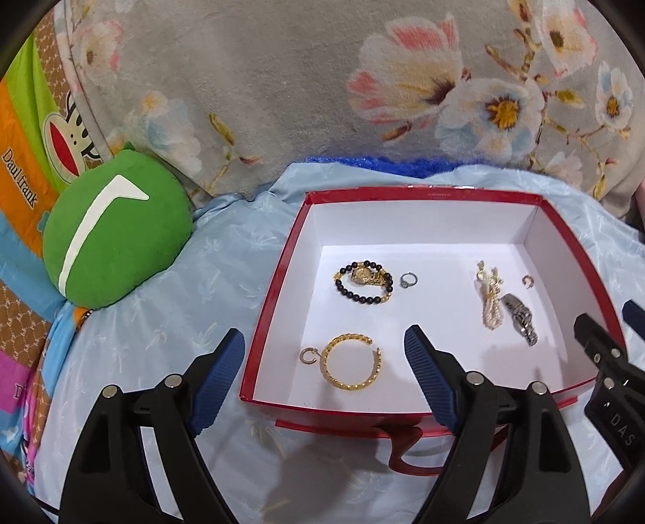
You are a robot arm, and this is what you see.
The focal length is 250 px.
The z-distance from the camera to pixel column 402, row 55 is 9 inches.
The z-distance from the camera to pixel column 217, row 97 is 12 inches.
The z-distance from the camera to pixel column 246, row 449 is 7 inches.
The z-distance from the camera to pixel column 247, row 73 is 11 inches.
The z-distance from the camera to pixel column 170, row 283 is 13 inches.
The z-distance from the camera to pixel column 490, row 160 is 14 inches.
